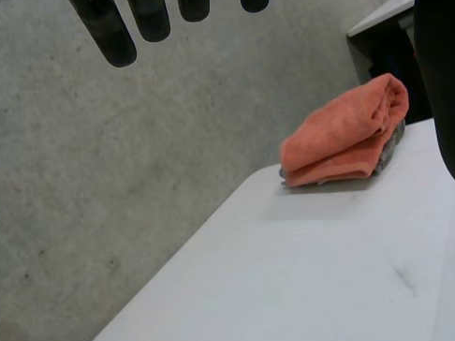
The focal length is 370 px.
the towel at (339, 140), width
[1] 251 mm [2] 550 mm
1
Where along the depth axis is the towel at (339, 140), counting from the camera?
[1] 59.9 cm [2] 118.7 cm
1
